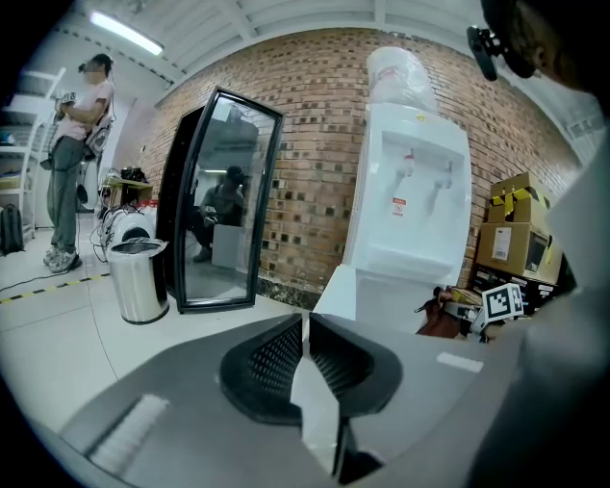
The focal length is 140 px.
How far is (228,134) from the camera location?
19.76 inches

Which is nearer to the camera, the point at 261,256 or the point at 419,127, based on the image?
the point at 419,127

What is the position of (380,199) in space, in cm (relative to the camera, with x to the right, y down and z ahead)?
(18.0, -10.5, 31.4)

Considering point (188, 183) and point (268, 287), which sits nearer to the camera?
point (188, 183)

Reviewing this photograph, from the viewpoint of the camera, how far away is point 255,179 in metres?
0.626

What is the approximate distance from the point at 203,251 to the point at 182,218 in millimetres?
165

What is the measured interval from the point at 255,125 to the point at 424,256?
2.783 feet

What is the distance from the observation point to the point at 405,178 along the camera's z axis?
0.983ft

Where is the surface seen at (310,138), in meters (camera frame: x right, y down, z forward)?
(0.030, -0.598, 0.709)

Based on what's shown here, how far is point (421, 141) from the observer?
25.6 cm

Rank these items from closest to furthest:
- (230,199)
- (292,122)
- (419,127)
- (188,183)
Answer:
(419,127), (188,183), (230,199), (292,122)

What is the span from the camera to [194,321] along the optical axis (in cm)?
50.0

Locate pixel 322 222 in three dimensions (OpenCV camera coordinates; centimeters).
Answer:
(9.2, -10.9, 73.8)

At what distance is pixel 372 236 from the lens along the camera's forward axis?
31.6 centimetres

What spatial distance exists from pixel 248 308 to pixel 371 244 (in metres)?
0.680

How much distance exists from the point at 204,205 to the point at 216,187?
0.093 meters

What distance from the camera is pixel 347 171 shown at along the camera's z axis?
677 millimetres

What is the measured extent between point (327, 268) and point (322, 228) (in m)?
0.209

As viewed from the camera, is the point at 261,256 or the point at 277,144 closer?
the point at 277,144

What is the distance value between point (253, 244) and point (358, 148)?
721mm

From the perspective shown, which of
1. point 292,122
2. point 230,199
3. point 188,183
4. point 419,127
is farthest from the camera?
point 292,122

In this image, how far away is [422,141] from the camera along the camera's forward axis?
9.96 inches

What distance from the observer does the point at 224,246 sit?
2.000 feet
